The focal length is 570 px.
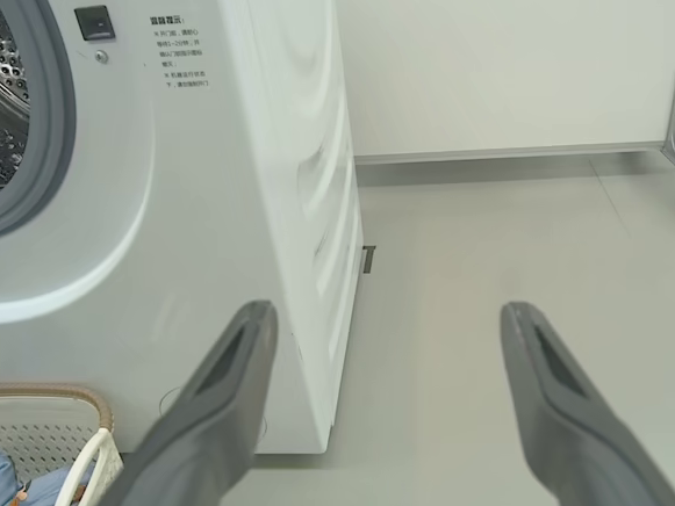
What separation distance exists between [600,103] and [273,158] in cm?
77.4

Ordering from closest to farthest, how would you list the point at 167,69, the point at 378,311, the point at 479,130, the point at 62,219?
1. the point at 167,69
2. the point at 62,219
3. the point at 378,311
4. the point at 479,130

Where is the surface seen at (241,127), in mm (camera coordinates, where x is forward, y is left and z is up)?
(409, 67, 87)

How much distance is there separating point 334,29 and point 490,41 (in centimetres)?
34.3

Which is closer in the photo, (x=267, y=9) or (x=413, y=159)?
(x=267, y=9)

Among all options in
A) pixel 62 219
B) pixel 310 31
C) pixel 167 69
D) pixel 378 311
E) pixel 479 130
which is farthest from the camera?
pixel 479 130

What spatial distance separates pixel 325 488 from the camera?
58.3cm

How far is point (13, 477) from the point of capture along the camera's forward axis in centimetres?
53.6

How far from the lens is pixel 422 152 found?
1071 millimetres

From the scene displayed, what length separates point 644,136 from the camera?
1021mm

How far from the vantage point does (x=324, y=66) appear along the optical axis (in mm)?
687

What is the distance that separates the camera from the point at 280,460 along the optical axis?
0.619 metres

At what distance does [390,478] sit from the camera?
22.92 inches

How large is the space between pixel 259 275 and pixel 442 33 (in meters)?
0.668

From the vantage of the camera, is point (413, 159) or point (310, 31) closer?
point (310, 31)

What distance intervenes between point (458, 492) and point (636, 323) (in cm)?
36.3

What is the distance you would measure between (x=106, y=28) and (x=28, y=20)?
5.3cm

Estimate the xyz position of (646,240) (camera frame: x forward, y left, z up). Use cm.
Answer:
(89.5, -49.7, 2.1)

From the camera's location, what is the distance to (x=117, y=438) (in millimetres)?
600

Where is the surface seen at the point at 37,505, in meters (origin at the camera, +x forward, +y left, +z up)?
(0.503, 0.272, -0.228)

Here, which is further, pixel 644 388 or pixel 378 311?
pixel 378 311

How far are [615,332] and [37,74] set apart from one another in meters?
0.691

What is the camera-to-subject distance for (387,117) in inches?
41.19
